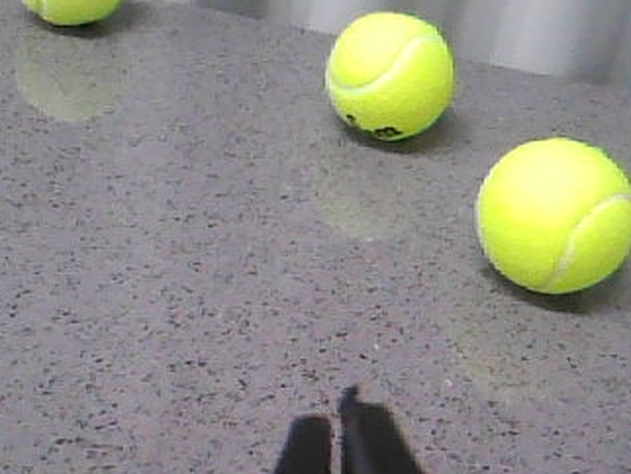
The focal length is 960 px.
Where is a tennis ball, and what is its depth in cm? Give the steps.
Pixel: (555, 206)
Endpoints: (542, 139), (570, 290)
Apparent size = sqrt((570 - 542)^2 + (290 - 139)^2) = 154 px
True size ≈ 6.4 cm
Depth = focal length * true size / apparent size = 960 * 6.4 / 154 = 39.9 cm
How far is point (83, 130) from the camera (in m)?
0.49
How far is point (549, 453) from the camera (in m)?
0.34
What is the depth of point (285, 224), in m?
0.44
